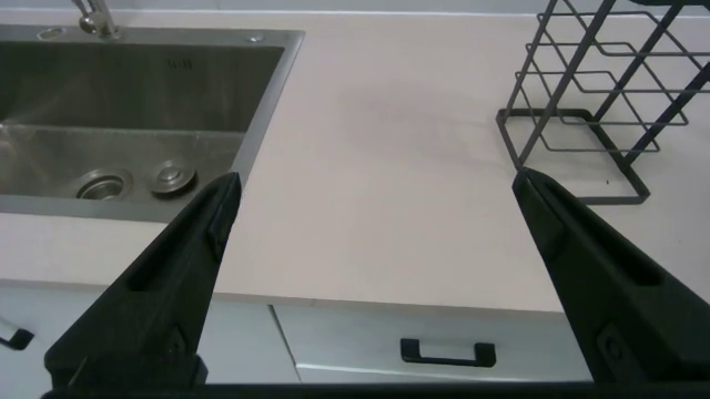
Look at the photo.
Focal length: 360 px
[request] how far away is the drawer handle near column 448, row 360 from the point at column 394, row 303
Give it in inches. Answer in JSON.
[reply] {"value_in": 5.7}
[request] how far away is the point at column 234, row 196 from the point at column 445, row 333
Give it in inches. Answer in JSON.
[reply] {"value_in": 11.8}
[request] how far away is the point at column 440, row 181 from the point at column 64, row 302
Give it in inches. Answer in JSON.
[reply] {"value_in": 15.0}
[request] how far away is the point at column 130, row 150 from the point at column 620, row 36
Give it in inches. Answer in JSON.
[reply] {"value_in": 35.4}
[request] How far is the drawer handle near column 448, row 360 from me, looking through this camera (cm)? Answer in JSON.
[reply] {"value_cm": 38.9}
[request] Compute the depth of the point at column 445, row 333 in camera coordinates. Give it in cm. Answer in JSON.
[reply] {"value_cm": 35.8}
